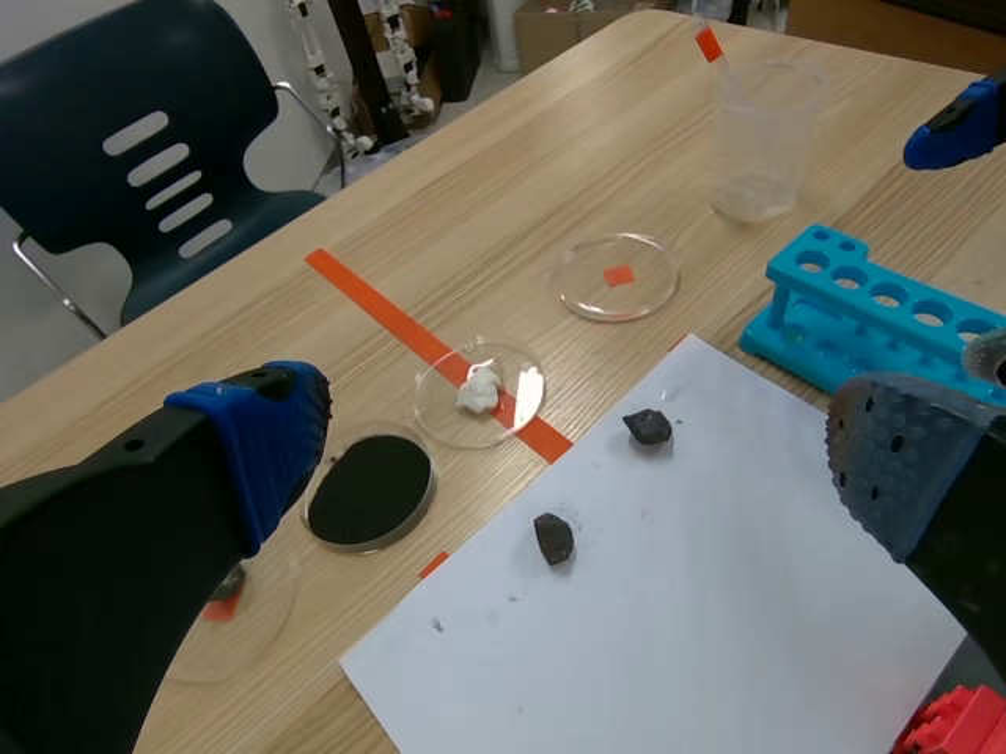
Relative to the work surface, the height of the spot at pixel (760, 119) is 3in.
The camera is 13in above the work surface.
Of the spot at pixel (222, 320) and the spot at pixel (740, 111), the spot at pixel (740, 111) is higher.
